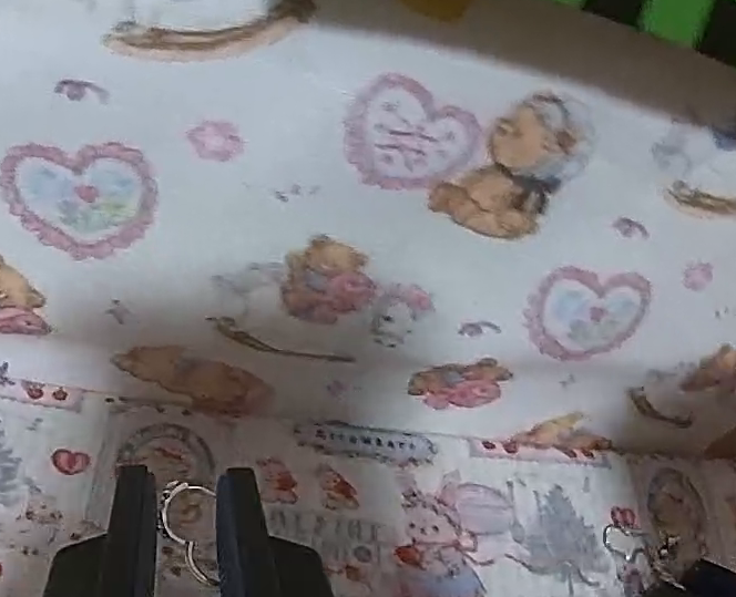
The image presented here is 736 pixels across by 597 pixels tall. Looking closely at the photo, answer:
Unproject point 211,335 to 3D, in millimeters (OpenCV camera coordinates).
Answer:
(-40, 9, 170)

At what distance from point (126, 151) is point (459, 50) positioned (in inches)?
2.86

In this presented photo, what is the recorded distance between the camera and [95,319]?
0.536 ft

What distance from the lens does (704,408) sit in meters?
0.22

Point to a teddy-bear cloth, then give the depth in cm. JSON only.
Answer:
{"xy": [235, 103], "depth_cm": 13.2}

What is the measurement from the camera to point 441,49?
0.13 m

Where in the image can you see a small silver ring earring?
[185,533]

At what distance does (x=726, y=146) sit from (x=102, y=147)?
0.15m

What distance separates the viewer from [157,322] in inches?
6.51

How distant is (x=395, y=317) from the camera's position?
17.2 cm

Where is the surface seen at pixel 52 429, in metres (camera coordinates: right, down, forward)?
(-0.089, 0.038, 0.177)

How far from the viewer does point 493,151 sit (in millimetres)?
146

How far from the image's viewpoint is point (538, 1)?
0.13m

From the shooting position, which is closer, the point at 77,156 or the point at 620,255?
the point at 77,156

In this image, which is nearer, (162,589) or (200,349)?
(162,589)

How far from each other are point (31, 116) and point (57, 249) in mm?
35

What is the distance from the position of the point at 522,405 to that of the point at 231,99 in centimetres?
13.2

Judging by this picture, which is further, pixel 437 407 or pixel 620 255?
pixel 437 407

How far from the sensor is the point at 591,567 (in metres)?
0.19
